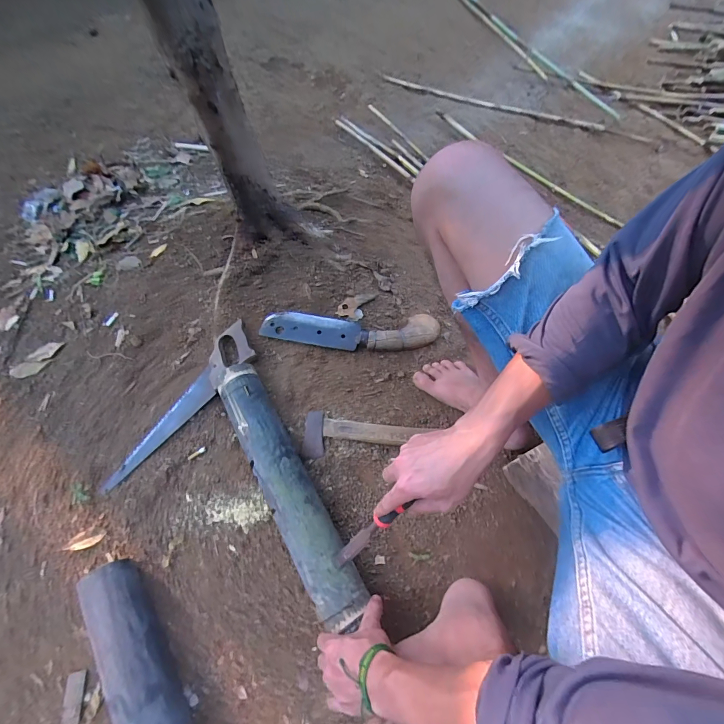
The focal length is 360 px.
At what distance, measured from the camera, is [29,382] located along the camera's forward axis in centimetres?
83.5

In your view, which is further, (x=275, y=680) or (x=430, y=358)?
(x=430, y=358)

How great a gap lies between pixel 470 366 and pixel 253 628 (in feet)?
1.98

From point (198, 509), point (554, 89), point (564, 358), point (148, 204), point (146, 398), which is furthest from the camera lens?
point (554, 89)

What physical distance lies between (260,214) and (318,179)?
1.355 feet

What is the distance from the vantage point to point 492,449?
0.38 metres

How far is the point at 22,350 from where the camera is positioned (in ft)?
2.88

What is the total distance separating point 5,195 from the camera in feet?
4.23

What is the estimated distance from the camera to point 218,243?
88.5cm

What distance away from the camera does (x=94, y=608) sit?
541mm

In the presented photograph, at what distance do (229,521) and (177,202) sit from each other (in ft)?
3.09

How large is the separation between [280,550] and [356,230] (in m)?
0.74

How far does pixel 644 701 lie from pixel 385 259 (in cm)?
80.8

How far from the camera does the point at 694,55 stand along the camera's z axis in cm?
135.4

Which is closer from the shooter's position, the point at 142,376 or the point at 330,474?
the point at 330,474

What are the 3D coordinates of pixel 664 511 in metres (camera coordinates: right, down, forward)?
(0.269, 0.133, 0.320)

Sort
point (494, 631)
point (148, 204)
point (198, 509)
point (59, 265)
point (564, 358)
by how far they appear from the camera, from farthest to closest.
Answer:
point (148, 204), point (59, 265), point (198, 509), point (494, 631), point (564, 358)

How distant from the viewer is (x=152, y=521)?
26.21 inches

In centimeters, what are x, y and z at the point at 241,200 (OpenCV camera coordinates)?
(-25.2, -33.8, 75.1)

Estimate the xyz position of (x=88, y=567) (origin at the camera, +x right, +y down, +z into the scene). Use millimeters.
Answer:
(-485, 365, 637)

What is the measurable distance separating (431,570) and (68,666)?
0.61 meters

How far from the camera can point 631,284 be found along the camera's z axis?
1.062 feet
